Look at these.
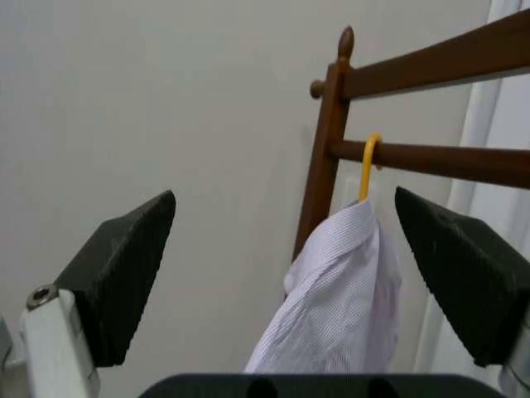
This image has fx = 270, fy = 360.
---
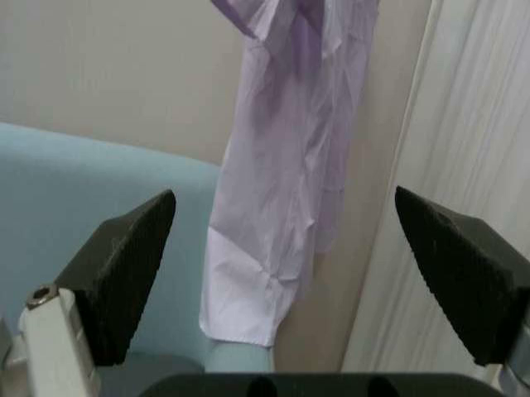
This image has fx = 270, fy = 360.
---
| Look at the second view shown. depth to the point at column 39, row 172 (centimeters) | 58.5 |
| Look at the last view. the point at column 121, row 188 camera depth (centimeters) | 61.8 |
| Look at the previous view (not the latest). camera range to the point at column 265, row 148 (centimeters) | 54.0 |
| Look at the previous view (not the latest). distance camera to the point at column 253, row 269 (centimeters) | 56.1 |
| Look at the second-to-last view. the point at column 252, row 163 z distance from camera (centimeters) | 53.8 |
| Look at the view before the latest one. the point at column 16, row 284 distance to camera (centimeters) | 46.2 |
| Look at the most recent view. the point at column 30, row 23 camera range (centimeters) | 59.7 |
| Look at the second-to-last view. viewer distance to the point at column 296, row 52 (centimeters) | 53.1 |
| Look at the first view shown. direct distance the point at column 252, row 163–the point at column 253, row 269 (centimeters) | 16.5 |
